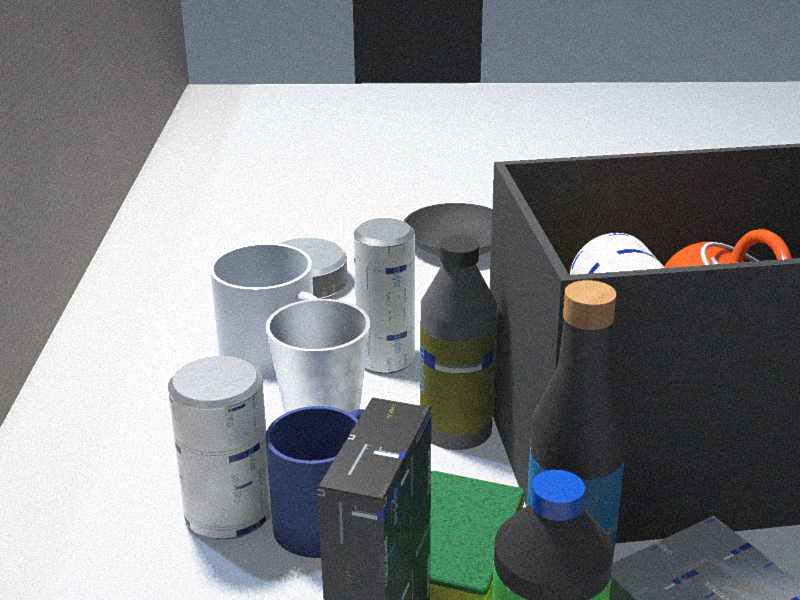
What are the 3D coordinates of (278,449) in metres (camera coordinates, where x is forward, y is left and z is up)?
(0.821, 0.088, -0.109)

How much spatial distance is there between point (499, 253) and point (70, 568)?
15.51 inches

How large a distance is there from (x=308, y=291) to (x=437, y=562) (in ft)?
1.10

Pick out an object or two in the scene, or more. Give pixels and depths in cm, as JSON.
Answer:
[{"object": "can", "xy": [221, 446], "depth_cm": 78.0}, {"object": "bowl", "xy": [451, 224], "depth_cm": 127.7}]

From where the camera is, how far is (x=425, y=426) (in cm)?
65.8

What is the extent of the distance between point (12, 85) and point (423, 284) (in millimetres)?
441

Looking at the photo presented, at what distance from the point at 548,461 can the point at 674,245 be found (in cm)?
30.1

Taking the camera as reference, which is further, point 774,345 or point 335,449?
point 335,449

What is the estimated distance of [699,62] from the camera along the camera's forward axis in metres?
3.97

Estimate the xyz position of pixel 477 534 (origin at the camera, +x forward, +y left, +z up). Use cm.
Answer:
(77.4, -5.3, -16.1)

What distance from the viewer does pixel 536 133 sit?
155.3 cm

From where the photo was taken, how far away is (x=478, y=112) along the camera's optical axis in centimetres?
163.0

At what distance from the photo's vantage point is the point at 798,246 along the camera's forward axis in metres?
0.95

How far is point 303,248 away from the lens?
3.826ft

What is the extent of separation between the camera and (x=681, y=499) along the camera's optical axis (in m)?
0.81

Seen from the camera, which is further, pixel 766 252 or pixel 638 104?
pixel 638 104

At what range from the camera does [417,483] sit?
65.9cm

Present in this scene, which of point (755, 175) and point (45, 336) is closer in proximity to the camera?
point (755, 175)
